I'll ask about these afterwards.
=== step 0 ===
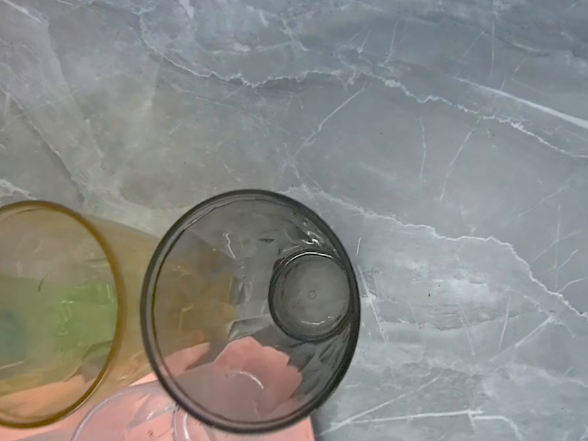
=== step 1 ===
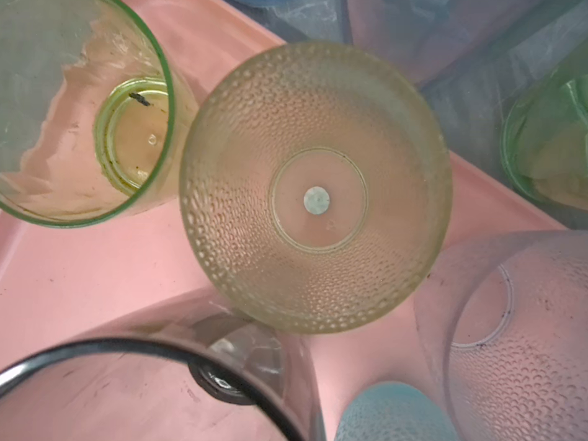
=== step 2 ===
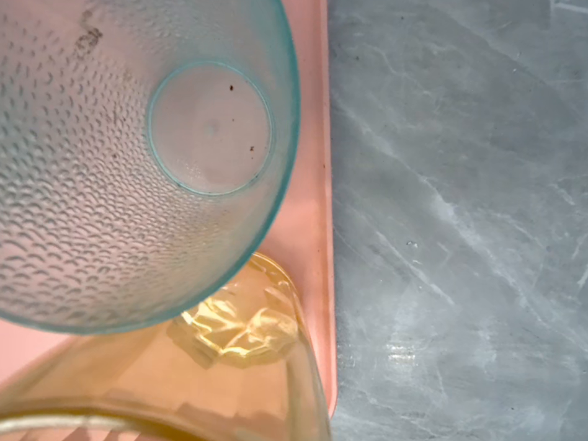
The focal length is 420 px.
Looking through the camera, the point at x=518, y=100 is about 18.6cm away.
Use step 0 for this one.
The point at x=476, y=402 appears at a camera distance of 25.5cm.
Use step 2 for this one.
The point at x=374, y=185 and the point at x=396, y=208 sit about 1.5cm from each other.
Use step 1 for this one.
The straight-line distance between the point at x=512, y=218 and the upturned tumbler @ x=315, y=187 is 13.9cm.
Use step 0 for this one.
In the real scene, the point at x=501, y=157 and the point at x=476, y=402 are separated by 15.3cm, point to point.
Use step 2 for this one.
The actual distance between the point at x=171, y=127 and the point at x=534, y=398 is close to 22.1cm.
